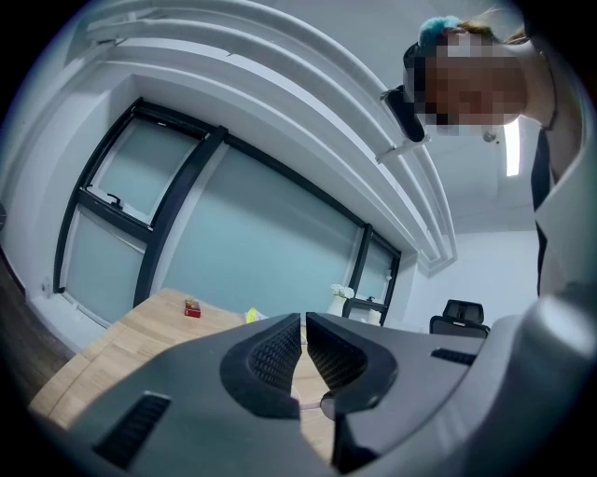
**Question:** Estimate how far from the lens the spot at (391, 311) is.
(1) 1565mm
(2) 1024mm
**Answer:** 1

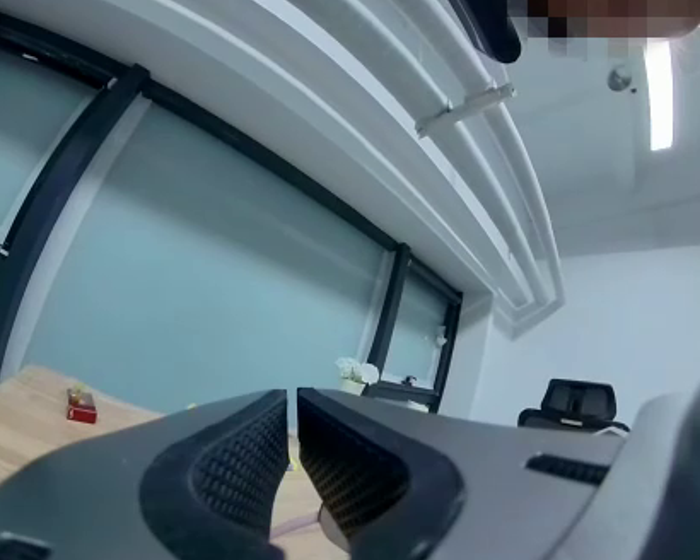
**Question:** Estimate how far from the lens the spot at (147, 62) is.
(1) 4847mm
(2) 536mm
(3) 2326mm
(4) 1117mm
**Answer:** 2

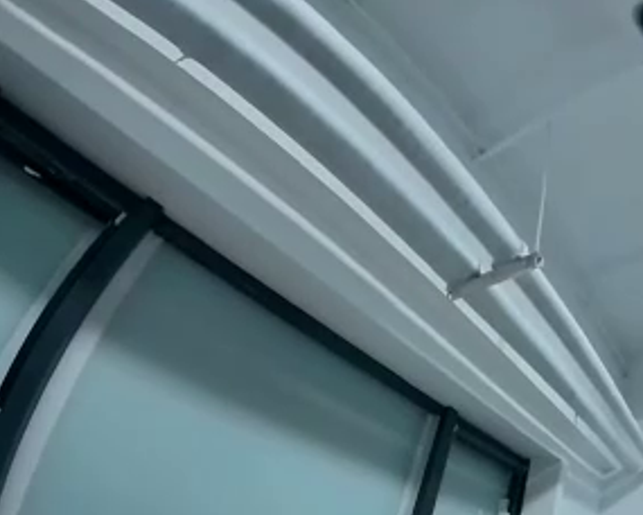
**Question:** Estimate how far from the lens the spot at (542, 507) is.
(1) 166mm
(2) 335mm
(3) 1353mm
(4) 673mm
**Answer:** 3

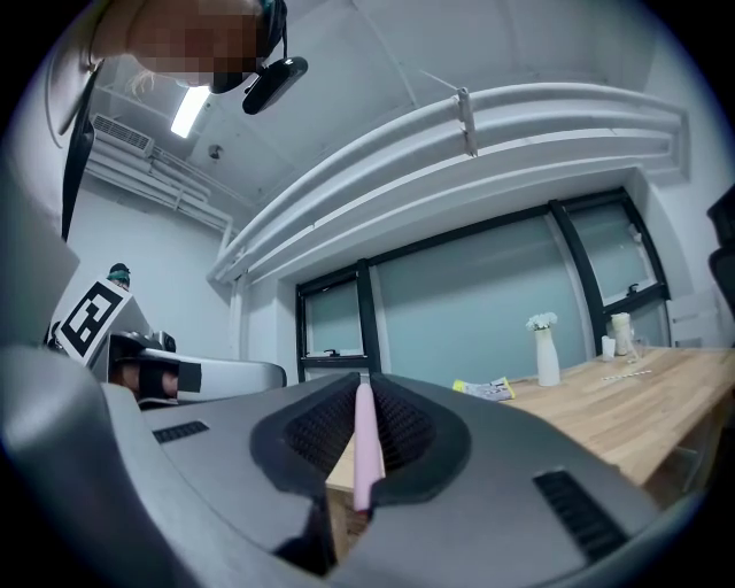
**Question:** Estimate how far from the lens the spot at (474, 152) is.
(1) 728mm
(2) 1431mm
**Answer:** 1

